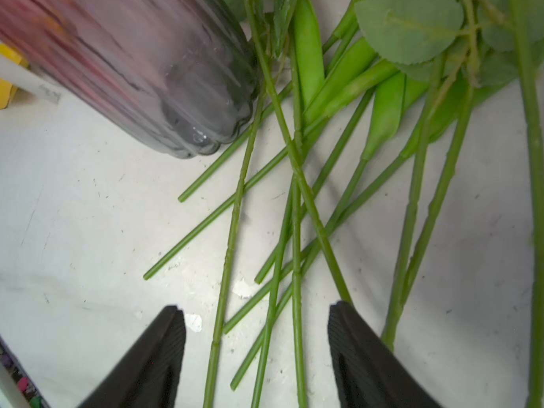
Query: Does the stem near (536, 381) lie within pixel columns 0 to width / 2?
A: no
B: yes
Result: A
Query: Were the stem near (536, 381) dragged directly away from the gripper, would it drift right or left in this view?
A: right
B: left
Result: A
